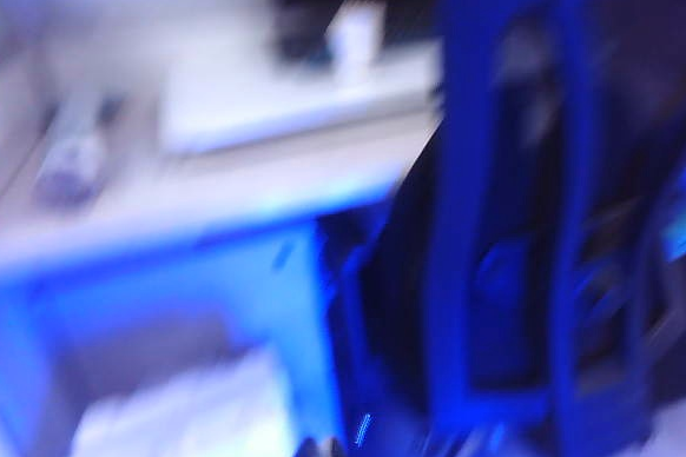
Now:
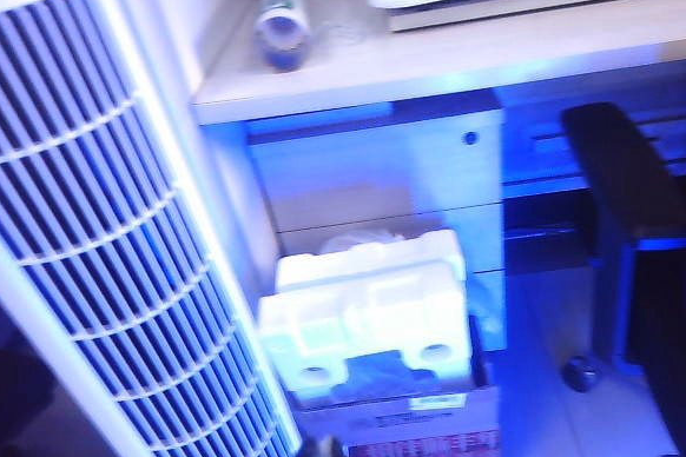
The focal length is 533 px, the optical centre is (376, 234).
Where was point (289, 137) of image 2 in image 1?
[84, 279]
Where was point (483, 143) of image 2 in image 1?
[291, 262]
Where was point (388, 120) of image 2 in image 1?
[194, 251]
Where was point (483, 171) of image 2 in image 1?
[295, 288]
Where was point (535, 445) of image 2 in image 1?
out of view
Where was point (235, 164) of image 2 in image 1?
[18, 318]
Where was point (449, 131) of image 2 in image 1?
[257, 255]
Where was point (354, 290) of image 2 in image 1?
[168, 436]
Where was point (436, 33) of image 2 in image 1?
[231, 170]
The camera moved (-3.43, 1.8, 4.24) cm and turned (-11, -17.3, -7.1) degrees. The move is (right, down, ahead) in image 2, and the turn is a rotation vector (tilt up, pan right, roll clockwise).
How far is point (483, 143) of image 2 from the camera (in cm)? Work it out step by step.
Same point in image 1: (291, 262)
Lens distortion: small
Without the rotation = (291, 262) rotated by (11, 17.3, 7.1) degrees = (457, 158)
Disparity in x = 457 − 483 = -26 px
Pixels from centre = 457 − 376 = 81 px
Depth = (focal length × move right − pixels from centre × move ahead) / disparity = (533 × (-3.43) − 81 × 4.24) / (-26) = (-1828.19 − 343.44) / (-26) = -2171.63 / (-26) = 83.5 cm
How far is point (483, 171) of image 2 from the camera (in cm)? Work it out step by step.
Same point in image 1: (295, 288)
Lens distortion: small
Without the rotation = (295, 288) rotated by (11, 17.3, 7.1) degrees = (458, 184)
Disparity in x = 458 − 483 = -25 px
Pixels from centre = 458 − 376 = 82 px
Depth = (focal length × move right − pixels from centre × move ahead) / disparity = (533 × (-3.43) − 82 × 4.24) / (-25) = (-1828.19 − 347.68) / (-25) = -2175.87 / (-25) = 87.0 cm
